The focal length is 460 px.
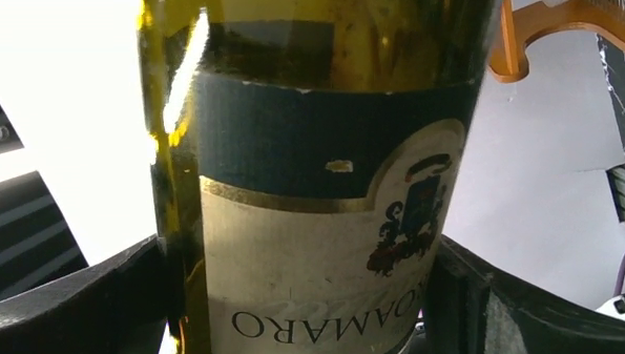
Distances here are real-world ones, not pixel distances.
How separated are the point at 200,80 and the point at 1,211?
252.7 centimetres

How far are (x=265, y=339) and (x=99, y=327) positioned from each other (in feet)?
0.114

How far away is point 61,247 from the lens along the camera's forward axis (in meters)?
2.407

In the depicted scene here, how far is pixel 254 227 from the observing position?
0.294ft

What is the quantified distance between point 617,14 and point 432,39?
0.598 m

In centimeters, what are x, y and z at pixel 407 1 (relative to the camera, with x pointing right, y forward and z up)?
(1.5, 7.3, 2.8)

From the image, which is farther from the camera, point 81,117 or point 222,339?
point 81,117

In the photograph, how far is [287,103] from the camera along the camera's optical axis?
0.078 metres

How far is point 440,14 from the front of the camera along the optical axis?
0.075 metres

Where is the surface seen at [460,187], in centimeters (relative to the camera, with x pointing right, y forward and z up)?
(24.8, 75.4, -1.8)

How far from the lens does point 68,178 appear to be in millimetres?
839

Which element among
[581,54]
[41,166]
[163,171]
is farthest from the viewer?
[41,166]

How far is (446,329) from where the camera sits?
118 millimetres

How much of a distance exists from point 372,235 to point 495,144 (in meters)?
0.701

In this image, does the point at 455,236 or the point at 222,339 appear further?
the point at 455,236

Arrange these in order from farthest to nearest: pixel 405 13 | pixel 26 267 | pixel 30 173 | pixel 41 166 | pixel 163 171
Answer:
1. pixel 30 173
2. pixel 26 267
3. pixel 41 166
4. pixel 163 171
5. pixel 405 13

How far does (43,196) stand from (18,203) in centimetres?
15.3

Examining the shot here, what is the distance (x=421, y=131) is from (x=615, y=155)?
78.3 centimetres

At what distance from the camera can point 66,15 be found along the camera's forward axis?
75.8 centimetres

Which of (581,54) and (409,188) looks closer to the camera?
(409,188)

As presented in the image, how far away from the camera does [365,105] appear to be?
0.079m

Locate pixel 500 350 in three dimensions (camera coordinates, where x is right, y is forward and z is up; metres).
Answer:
(0.036, 0.085, -0.033)

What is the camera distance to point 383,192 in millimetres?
88
